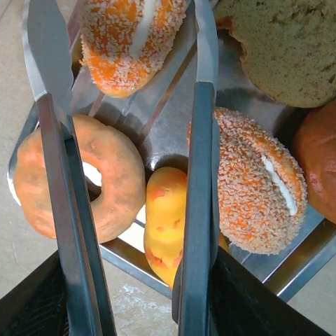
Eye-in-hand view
**Question:** Which way must you shift to be aligned with the yellow roll near 165,218: left or right? Answer in JSON.
**Answer:** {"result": "right"}

**Question:** Camera view: the brown bun near 332,168 left or right of the gripper? Answer in JSON.
**Answer:** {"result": "right"}

**Question:** Up or down in my own frame, to aim at the sugared bun near 125,42? Answer in JSON.
**Answer:** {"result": "up"}

**Question:** Estimate the sideways and vertical offset of the large tan bun near 297,49 from the gripper's line of sight. Report lengths in metres. Answer in JSON. Count left and down as positive.
**Answer:** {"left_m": -0.094, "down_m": -0.060}

**Question:** After going 0.04 m forward, am I still short of the donut near 115,182? Answer in JSON.
**Answer:** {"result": true}

**Question:** Is the gripper more to the left than the donut near 115,182 is? Answer in JSON.
**Answer:** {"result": false}

